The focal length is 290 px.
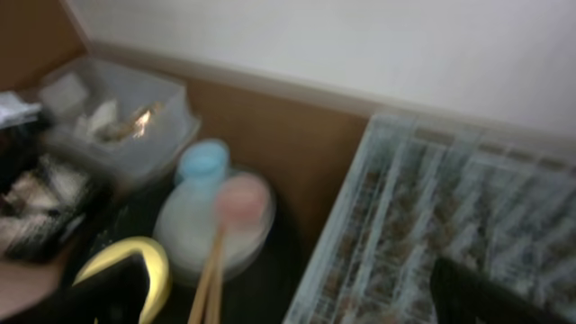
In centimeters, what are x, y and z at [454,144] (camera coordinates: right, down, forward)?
(27.0, -2.6, 46.3)

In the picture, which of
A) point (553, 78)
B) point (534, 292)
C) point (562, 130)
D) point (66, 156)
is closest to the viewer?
point (534, 292)

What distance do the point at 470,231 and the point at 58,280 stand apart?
624 mm

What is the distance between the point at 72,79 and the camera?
0.659 metres

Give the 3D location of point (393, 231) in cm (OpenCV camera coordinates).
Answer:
(16.7, 10.9, 45.0)

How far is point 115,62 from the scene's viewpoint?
87.2 cm

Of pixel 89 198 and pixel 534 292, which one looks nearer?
pixel 534 292

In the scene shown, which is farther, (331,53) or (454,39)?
(331,53)

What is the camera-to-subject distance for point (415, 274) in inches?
15.68

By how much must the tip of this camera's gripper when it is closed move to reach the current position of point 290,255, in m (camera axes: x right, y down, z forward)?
(0.007, 0.107, 0.344)

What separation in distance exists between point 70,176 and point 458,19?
2.510 ft

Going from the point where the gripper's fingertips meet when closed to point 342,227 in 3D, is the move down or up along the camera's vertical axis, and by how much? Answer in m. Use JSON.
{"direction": "down", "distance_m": 0.060}

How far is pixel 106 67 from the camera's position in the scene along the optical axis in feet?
2.148

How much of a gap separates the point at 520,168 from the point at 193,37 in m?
0.757

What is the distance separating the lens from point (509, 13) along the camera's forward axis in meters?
0.445

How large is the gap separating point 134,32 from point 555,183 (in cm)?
102.7

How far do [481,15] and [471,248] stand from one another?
0.364m

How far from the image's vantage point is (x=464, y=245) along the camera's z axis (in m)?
0.421

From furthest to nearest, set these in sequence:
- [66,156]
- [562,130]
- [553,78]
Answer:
[66,156], [562,130], [553,78]

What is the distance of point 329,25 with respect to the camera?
58.3 centimetres

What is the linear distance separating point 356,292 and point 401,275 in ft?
0.221

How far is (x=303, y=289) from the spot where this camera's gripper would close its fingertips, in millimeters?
244

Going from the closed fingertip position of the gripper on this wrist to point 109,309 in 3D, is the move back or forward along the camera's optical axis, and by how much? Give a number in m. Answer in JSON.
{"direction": "back", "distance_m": 0.018}

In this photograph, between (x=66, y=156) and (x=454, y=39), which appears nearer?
(x=454, y=39)

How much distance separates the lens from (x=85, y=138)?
61.0cm

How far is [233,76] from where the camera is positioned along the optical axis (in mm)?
774

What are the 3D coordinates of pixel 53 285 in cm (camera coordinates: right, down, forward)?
(-35.0, 18.8, 43.6)
